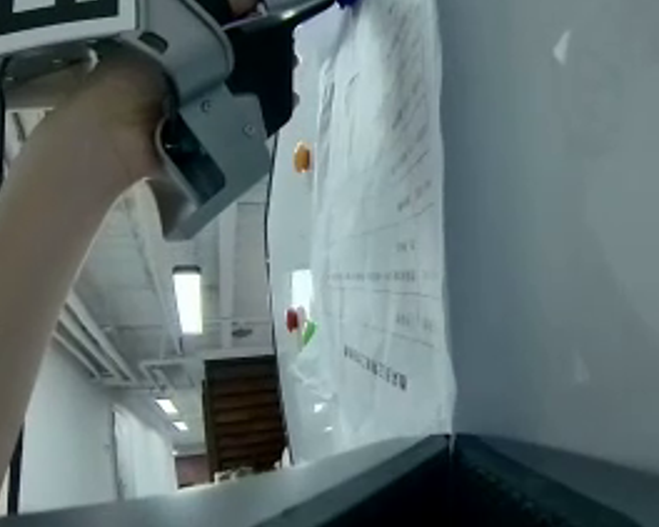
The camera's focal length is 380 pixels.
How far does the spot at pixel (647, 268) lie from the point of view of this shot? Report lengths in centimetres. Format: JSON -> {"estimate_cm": 4.7}
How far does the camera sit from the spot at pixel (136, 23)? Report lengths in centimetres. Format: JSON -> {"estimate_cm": 12.9}
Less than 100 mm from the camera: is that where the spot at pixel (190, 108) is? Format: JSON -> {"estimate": false}
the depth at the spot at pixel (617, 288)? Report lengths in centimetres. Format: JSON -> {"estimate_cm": 5.4}
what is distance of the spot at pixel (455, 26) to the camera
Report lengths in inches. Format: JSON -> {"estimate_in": 4.3}
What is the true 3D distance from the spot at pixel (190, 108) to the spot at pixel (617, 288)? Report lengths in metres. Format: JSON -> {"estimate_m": 0.165}
